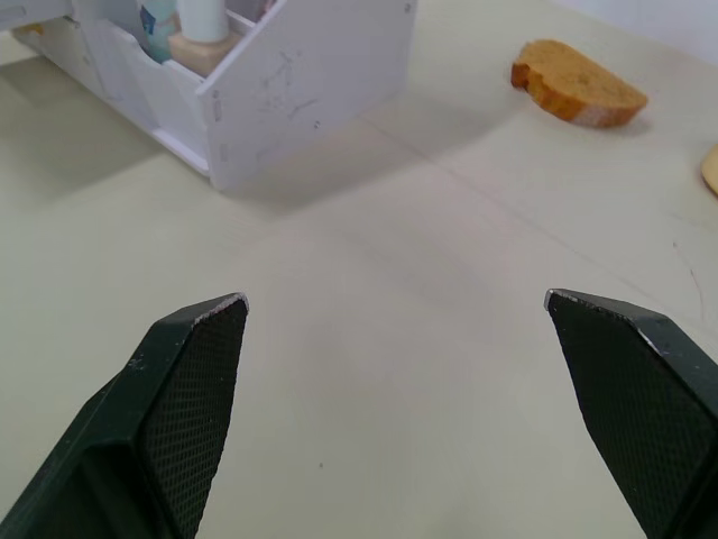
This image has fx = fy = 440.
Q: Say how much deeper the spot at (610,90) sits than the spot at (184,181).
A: That's about 9.7 centimeters.
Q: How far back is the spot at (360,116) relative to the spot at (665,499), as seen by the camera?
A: Roughly 28.1 centimeters farther from the camera.
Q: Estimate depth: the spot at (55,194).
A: Looks like 26.1 centimeters.
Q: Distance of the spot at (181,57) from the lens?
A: Around 24.5 centimeters.
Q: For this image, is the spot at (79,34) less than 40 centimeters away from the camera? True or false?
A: True.
